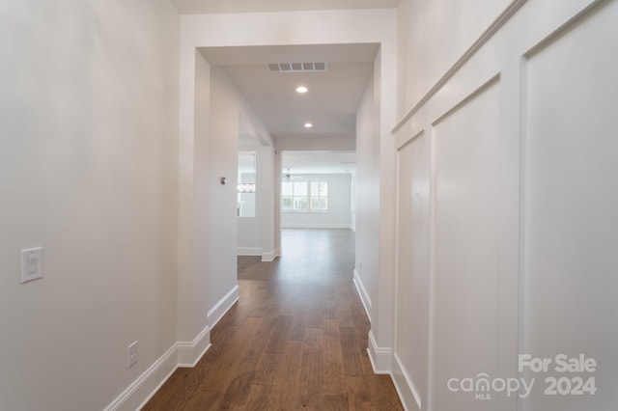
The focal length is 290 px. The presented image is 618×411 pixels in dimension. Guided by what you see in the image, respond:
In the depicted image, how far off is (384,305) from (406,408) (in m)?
0.61

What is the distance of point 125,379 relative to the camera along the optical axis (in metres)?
1.59

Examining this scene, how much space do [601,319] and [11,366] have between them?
1699 mm

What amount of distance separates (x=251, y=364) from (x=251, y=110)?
133 inches

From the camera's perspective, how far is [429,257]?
4.51 ft

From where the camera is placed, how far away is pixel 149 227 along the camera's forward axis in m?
1.80

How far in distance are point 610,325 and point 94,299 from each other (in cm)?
181

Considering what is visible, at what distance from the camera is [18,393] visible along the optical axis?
1.03 meters

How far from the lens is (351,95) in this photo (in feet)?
12.2

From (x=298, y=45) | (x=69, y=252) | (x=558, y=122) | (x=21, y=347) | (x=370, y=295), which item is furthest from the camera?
(x=370, y=295)

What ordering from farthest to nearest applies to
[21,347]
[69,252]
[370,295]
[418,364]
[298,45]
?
1. [370,295]
2. [298,45]
3. [418,364]
4. [69,252]
5. [21,347]

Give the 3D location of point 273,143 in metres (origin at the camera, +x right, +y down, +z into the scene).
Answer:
(-0.77, -1.36, 6.25)

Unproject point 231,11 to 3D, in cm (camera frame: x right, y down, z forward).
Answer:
(-58, -145, 213)

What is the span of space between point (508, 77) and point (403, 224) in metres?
1.15

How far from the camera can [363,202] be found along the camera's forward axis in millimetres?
3605

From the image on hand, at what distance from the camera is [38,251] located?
43.2 inches

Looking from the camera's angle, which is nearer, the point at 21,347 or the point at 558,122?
the point at 558,122

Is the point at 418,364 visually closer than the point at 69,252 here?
No

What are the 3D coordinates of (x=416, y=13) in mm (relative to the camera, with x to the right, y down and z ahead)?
(617, -1103, 1638)

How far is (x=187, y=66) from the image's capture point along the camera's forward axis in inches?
85.1

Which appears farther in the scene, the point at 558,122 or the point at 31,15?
the point at 31,15

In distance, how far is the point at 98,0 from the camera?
4.57ft

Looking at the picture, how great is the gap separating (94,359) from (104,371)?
0.12 meters
